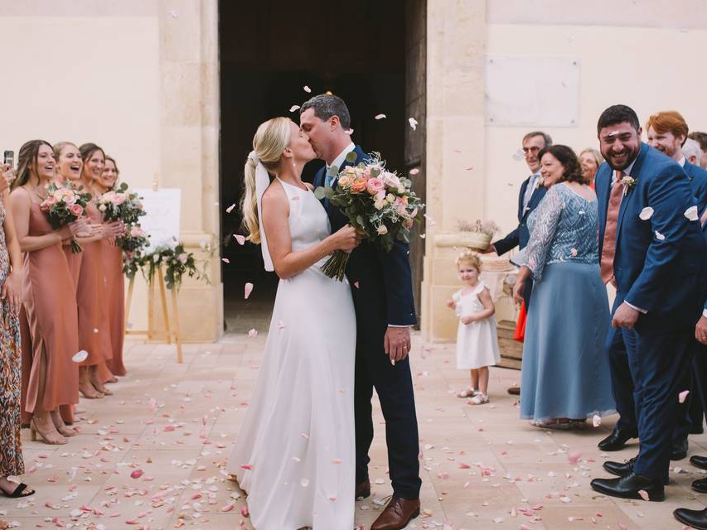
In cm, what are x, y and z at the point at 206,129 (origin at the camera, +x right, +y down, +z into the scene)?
(-168, -155, 898)

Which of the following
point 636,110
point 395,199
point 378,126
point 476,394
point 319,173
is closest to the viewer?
point 395,199

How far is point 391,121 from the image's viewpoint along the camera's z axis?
17277mm

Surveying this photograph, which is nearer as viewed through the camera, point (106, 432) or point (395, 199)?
point (395, 199)

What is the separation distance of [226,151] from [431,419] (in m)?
13.0

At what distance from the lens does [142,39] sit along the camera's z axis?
8964 mm

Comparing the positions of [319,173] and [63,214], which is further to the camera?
[63,214]

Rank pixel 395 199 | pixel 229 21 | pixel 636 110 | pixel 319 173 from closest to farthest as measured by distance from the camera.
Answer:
pixel 395 199
pixel 319 173
pixel 636 110
pixel 229 21

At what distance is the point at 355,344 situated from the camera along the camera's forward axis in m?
4.02

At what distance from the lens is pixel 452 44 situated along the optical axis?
8928mm

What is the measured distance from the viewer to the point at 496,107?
29.6 feet

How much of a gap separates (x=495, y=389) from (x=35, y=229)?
161 inches

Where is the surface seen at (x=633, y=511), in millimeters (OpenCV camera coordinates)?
(1482, 1304, 4182)

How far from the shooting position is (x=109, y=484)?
4.60m

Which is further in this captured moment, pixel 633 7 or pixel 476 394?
pixel 633 7

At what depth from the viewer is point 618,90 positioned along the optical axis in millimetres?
9132

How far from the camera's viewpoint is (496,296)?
7.63 m

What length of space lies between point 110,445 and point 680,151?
4434 millimetres

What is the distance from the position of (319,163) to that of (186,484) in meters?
14.5

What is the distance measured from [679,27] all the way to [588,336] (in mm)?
5214

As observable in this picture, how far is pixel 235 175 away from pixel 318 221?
14.5 m

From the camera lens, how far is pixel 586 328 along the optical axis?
5.69 metres

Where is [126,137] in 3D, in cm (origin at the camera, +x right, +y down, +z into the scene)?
(-260, -146, 898)
